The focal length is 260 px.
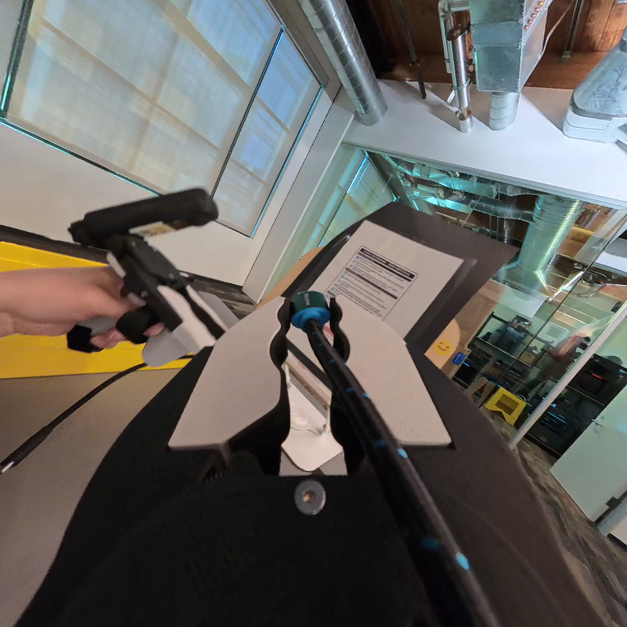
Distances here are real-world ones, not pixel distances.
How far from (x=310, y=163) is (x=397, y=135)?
1115mm

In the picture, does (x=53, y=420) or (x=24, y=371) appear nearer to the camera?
(x=53, y=420)

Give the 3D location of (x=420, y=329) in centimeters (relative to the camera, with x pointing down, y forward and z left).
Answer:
(2.5, 41.0, -16.6)

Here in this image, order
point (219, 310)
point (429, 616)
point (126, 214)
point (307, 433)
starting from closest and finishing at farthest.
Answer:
point (429, 616) < point (126, 214) < point (307, 433) < point (219, 310)

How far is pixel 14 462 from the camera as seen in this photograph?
0.848ft

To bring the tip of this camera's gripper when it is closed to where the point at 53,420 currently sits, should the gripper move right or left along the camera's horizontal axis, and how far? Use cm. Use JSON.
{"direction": "left", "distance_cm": 30.2}

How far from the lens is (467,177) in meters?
3.203

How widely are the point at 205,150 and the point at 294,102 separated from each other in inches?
49.43

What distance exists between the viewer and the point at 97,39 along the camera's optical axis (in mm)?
1901

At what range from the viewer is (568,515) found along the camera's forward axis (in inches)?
103.09

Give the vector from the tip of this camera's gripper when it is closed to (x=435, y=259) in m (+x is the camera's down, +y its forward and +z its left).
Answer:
(-0.084, 0.294, -0.204)

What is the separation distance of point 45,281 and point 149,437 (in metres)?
0.236

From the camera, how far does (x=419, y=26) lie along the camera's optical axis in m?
2.665

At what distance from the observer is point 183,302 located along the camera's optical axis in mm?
252

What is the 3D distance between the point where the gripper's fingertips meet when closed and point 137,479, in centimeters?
10.5

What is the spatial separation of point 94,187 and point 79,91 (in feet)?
2.177

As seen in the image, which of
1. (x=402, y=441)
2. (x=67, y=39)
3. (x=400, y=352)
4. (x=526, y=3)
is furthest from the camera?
(x=67, y=39)

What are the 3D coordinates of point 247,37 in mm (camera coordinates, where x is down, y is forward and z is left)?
(-2611, 2491, 629)

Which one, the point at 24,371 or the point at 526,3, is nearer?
the point at 24,371

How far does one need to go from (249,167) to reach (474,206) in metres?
3.244

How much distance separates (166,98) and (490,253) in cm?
304.2

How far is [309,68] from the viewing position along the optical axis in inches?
117.86

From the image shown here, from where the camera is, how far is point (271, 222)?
3.689m

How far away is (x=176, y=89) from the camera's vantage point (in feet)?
7.657

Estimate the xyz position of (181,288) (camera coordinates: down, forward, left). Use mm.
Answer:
(-27, 288, 145)

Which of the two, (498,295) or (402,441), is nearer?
(402,441)

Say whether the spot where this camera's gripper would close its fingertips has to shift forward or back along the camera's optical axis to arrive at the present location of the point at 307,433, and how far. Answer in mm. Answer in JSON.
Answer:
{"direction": "forward", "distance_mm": 377}
